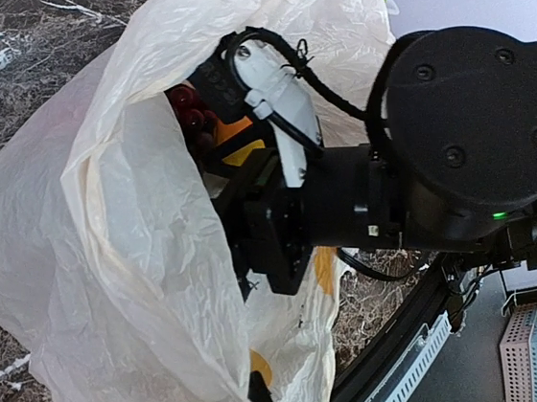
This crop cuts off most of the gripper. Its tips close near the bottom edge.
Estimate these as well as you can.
### Find the distance between the plastic bag @ x=95, y=252 and the camera. Report lengths in inches. A rough figure will do.
3 in

### Does the plastic bag @ x=95, y=252 lie left or right of the jaws?
left

